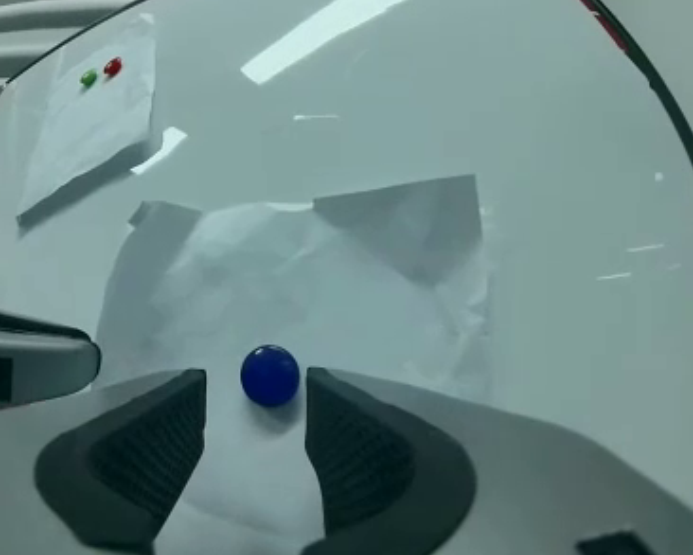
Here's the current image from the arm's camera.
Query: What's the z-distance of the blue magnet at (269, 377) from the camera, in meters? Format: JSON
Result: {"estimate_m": 0.130}
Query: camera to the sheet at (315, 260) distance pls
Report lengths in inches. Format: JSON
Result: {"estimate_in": 5.9}
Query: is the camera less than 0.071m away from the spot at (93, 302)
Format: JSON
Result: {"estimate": false}
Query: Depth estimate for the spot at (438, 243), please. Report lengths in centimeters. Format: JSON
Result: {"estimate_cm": 14.9}
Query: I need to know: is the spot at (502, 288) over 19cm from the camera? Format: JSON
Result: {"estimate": false}
